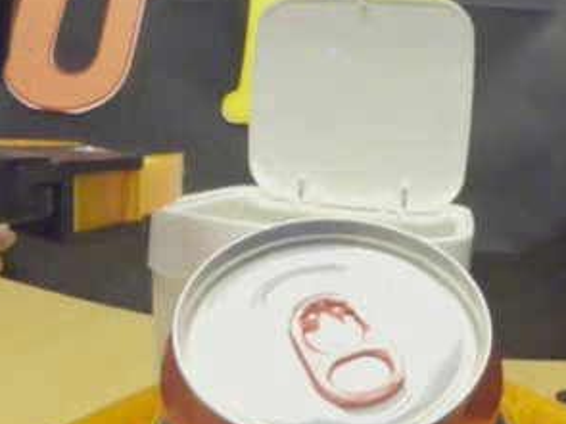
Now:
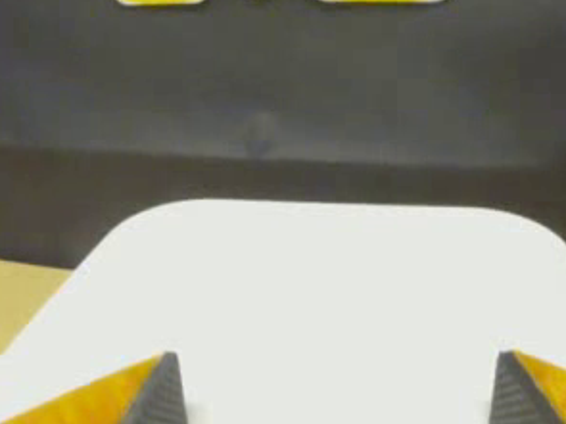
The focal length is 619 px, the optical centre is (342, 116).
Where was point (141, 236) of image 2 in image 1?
[240, 198]
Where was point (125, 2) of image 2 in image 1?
[230, 120]
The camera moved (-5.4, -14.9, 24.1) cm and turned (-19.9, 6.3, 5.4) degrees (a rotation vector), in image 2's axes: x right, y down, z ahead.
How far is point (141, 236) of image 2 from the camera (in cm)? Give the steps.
Match in image 1: (240, 198)
Lens distortion: too large to triangulate
Depth ≈ 25.8 cm
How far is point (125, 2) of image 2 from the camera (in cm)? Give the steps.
Match in image 1: (230, 120)
Lens distortion: too large to triangulate
Depth ≈ 59.6 cm
